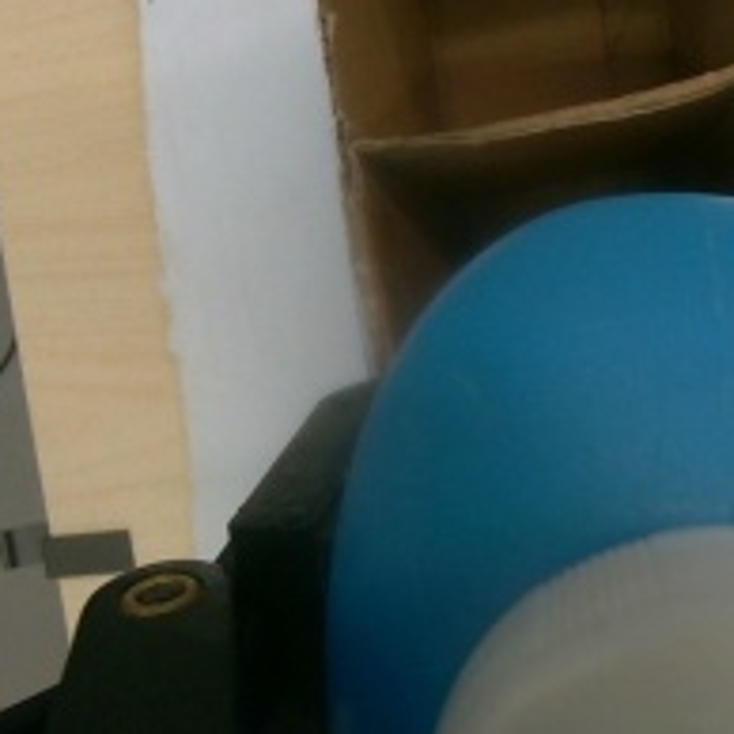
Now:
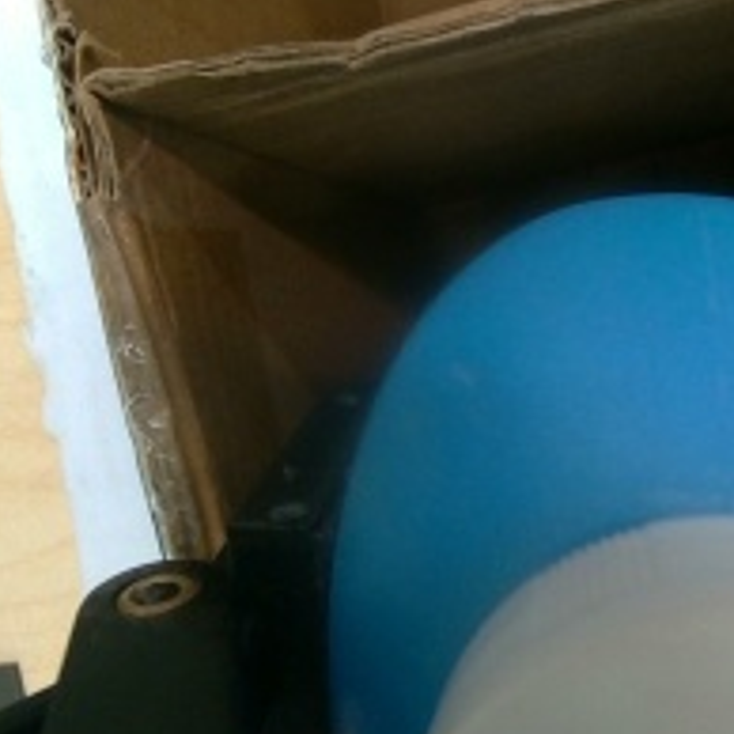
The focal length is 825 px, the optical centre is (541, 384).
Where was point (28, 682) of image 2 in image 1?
[137, 547]
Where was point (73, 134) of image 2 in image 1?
[342, 168]
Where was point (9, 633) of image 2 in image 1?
[123, 508]
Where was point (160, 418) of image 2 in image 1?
[369, 304]
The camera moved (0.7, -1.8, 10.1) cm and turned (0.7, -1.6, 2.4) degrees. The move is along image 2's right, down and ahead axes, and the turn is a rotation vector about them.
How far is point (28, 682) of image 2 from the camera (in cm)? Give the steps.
In image 1: (137, 547)
Lens distortion: small
Corrected for the turn = (137, 547) rotated by (-0.7, 1.6, -2.4) degrees = (171, 571)
Shift in x = 171 - 28 = 143 px
Pixels from centre = 171 - 541 = -370 px
Depth = (focal length * move right - pixels from centre * move ahead) / shift = (825 * 0.7 - (-370) * 10.1) / 143 = (577.5 - (-3737)) / 143 = 4314.5 / 143 = 30.2 cm
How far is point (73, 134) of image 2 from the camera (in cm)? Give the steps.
In image 1: (342, 168)
Lens distortion: small
Corrected for the turn = (342, 168) rotated by (-0.7, 1.6, -2.4) degrees = (358, 188)
Shift in x = 358 - 73 = 285 px
Pixels from centre = 358 - 541 = -183 px
Depth = (focal length * move right - pixels from centre * move ahead) / shift = (825 * 0.7 - (-183) * 10.1) / 285 = (577.5 - (-1848.3)) / 285 = 2425.8 / 285 = 8.5 cm
